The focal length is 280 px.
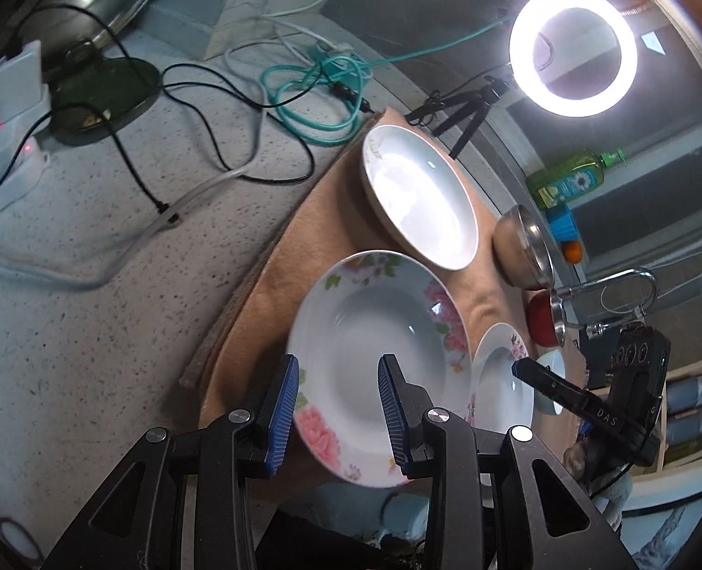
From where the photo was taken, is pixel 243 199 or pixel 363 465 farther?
pixel 243 199

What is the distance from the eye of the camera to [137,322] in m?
0.150

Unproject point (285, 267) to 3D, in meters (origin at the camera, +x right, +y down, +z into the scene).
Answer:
(-0.045, -0.012, 0.192)

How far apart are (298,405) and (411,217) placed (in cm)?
22.5

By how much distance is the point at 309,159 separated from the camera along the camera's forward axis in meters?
0.280

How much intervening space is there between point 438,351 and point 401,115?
0.338 metres

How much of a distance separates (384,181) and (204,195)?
7.04 inches

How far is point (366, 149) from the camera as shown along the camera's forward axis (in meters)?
0.245

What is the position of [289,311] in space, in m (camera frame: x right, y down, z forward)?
(-0.042, 0.018, 0.189)

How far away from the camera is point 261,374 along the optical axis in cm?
16.8

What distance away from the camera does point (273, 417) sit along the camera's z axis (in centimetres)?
7.4

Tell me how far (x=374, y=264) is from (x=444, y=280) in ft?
0.428

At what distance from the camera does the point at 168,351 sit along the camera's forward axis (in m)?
0.158

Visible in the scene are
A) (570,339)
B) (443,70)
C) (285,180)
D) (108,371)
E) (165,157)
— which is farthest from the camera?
(570,339)

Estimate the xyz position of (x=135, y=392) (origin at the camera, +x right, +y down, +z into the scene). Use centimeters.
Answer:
(-14.0, 7.0, 13.5)

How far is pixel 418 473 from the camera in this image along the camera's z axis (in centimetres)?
6.6

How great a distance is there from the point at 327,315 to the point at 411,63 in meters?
0.503

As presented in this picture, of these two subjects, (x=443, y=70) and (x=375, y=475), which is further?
(x=443, y=70)

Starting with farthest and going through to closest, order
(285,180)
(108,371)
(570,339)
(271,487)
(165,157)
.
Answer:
(570,339)
(285,180)
(165,157)
(271,487)
(108,371)

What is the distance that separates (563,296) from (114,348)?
74.2cm

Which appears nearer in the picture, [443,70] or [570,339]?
[443,70]

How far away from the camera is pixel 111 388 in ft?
0.417

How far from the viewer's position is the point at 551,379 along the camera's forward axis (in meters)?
0.181
